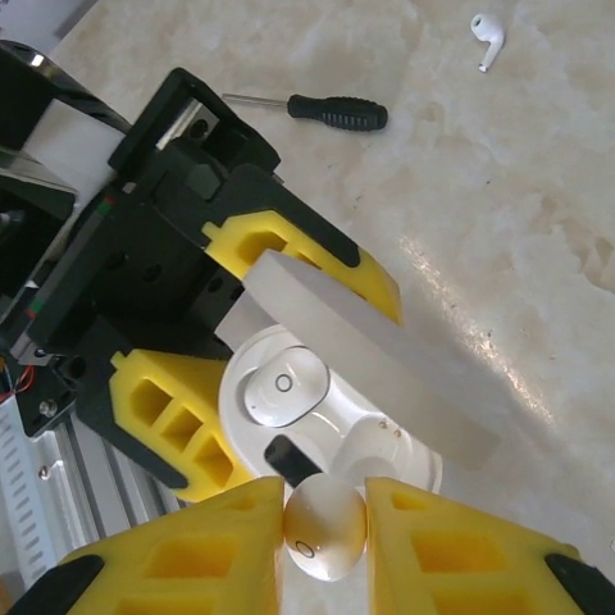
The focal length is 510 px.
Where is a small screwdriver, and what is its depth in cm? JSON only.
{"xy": [340, 112], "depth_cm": 32.6}
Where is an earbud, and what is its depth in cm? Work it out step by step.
Location: (326, 511)
Endpoints: (304, 569), (347, 483)
Span in pixels = √((347 - 304)² + (569 - 483)²) = 96 px
True span ≈ 1.7 cm
Distance = focal length · true span / span in pixels = 510 · 1.7 / 96 = 9.0 cm
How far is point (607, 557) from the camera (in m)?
0.227
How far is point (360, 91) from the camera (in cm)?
34.1
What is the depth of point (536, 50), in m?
0.293
